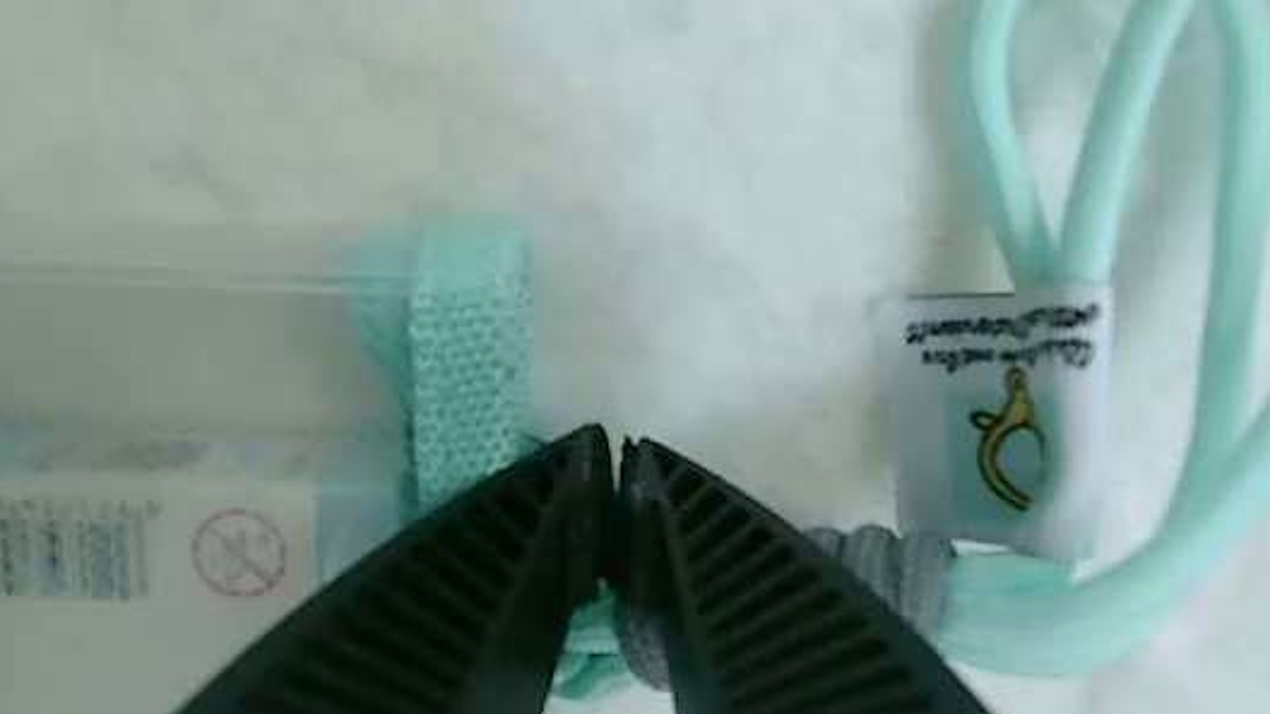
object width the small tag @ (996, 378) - 2.7cm
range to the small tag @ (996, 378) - 14.2cm
